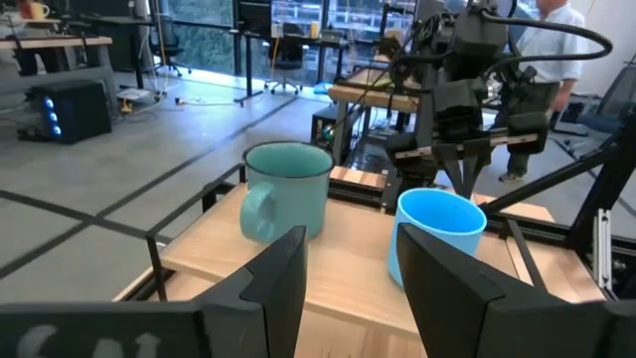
grip width for the handle at 256,208 (m): 0.033
deeper of the large teal mug at 290,165 and the blue mug at 447,215: large teal mug
distance camera to the handle at 256,208 (m): 0.342
